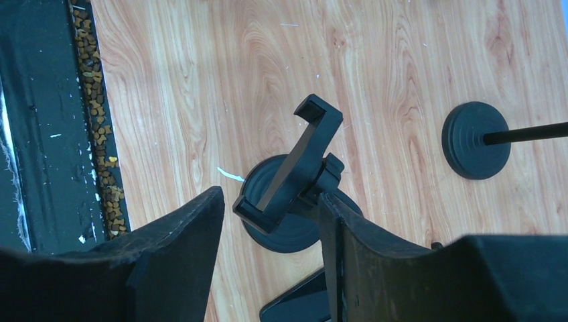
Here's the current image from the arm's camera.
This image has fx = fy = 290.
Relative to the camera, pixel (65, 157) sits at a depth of 11.1 in.
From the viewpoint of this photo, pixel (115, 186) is 12.1 in away.
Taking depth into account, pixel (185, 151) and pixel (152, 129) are 1.6 in apart.
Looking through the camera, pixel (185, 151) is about 12.3 in away.
